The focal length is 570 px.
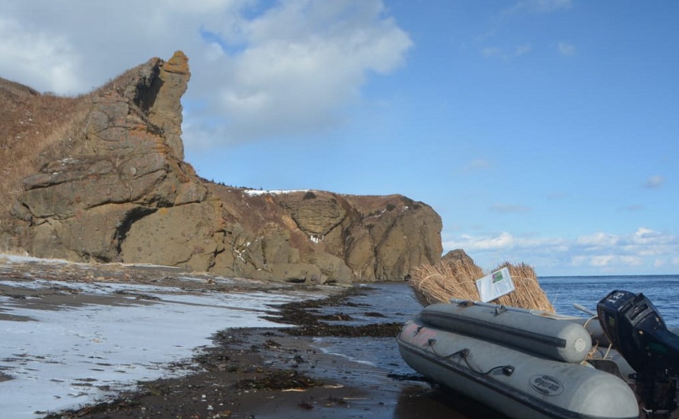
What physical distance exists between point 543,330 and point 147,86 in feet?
92.6

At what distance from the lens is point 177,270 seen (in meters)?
20.8

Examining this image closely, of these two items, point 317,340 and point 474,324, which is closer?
point 474,324

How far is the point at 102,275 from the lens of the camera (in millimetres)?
15073

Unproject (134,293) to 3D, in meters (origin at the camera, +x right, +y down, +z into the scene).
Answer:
(-4.19, 1.73, 11.81)

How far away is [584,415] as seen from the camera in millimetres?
3547

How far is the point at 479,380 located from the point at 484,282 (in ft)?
6.59

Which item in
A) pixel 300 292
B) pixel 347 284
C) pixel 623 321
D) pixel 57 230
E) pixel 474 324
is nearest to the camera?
pixel 623 321

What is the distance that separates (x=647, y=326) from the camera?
420 centimetres

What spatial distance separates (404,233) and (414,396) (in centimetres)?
6040

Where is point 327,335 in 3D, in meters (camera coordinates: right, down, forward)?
(-0.22, 2.30, 10.40)

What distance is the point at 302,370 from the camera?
21.4 ft

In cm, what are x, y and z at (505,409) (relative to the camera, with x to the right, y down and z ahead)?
(128, 153, 434)

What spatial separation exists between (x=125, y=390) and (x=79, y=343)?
1.68 m

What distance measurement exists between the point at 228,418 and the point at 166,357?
216cm

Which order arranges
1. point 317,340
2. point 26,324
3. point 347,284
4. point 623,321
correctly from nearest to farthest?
1. point 623,321
2. point 26,324
3. point 317,340
4. point 347,284

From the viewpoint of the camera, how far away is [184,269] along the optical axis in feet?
73.2

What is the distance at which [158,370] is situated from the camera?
18.3 feet

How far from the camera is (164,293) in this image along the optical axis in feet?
42.8

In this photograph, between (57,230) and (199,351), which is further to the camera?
(57,230)

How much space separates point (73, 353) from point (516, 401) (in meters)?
4.14

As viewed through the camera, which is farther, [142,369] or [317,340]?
[317,340]

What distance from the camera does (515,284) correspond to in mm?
7034
